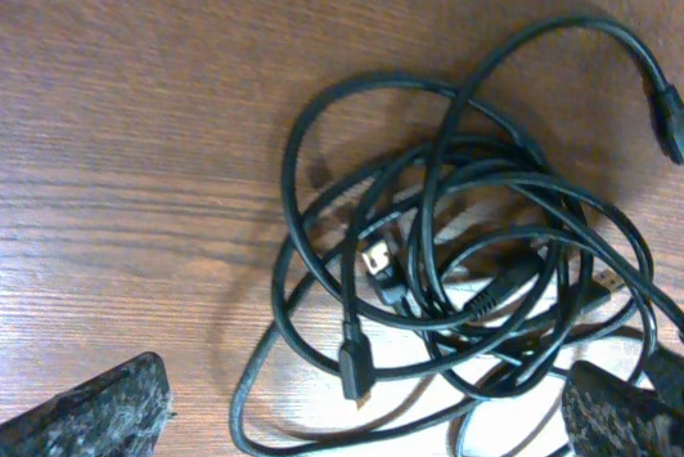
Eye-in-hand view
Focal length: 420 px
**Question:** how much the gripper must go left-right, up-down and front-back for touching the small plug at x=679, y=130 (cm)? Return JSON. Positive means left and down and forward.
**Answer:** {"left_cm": -14.3, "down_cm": -3.0, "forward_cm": 12.4}

